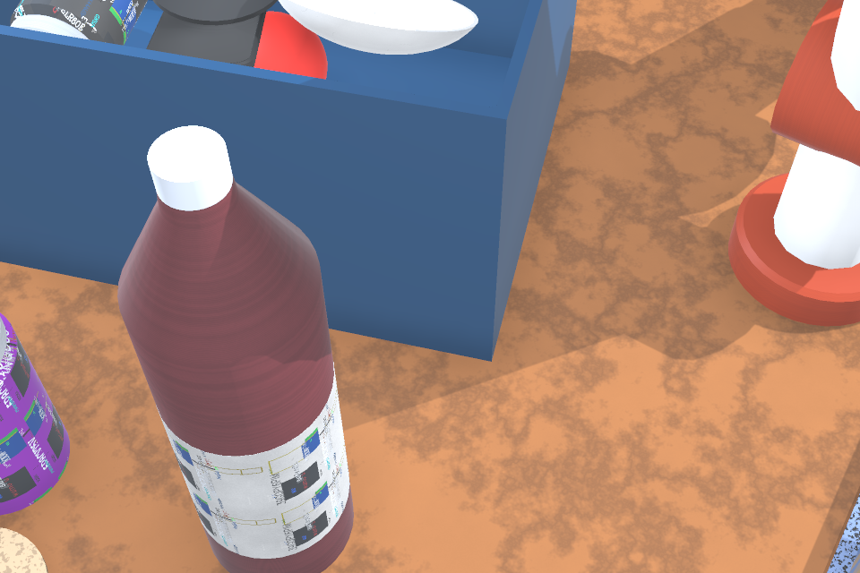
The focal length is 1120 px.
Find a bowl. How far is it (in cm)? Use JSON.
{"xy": [385, 15], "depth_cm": 85.2}
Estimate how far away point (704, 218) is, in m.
0.815
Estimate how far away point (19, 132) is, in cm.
67.3
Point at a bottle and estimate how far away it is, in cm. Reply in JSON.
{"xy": [239, 362], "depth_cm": 46.4}
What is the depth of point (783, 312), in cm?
75.2
